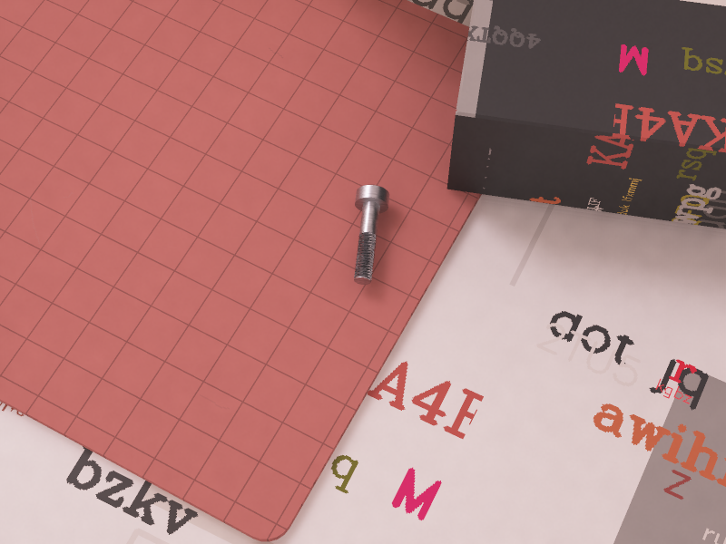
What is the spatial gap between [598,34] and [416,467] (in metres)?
0.15

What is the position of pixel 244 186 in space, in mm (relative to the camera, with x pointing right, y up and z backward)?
(-41, 30, -457)

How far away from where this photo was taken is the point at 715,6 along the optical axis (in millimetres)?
431

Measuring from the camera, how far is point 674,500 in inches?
16.15

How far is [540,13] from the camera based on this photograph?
1.411 ft

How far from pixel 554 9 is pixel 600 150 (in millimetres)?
51

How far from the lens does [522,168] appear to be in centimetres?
43.5

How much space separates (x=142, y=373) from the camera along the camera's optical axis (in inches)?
16.78

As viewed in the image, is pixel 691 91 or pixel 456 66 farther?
pixel 456 66

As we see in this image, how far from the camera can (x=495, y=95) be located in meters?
0.42

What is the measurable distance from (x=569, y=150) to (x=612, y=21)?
0.05 m

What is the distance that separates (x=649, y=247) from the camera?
0.45 metres

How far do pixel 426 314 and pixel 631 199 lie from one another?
7.9 cm

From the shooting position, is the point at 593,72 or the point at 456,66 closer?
the point at 593,72

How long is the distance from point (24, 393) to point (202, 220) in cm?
8.2

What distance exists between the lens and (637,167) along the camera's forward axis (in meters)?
0.42

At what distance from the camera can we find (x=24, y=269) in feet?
1.45

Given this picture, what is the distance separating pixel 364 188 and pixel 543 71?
0.07 m

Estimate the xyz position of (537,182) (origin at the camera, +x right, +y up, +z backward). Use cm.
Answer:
(5.8, 3.0, -44.2)

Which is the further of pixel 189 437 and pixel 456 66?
pixel 456 66

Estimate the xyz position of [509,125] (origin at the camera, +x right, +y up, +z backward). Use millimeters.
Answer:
(46, 46, -414)
